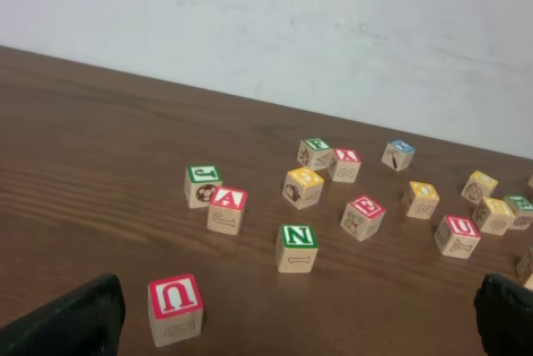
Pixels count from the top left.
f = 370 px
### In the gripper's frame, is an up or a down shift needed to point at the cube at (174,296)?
down

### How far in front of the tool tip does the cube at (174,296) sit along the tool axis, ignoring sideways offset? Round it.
about 11 centimeters

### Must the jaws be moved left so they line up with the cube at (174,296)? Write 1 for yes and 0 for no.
1

